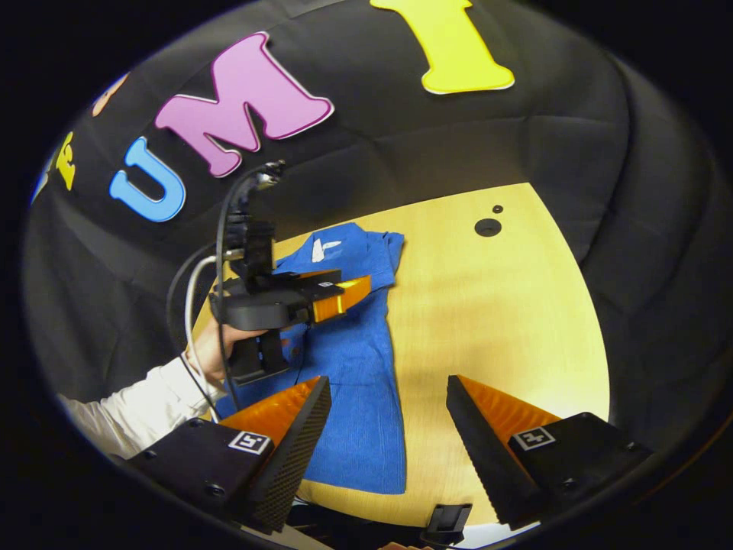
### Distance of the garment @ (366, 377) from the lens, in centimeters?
Maybe 34.1 centimeters.

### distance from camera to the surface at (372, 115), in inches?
13.7 inches or so.

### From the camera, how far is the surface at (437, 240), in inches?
Estimated at 18.8 inches.

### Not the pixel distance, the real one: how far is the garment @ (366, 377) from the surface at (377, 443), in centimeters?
Just about 11.8 centimeters.

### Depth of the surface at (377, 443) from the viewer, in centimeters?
The surface at (377, 443) sits about 26.0 centimeters away.

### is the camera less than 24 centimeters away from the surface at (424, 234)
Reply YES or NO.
NO.

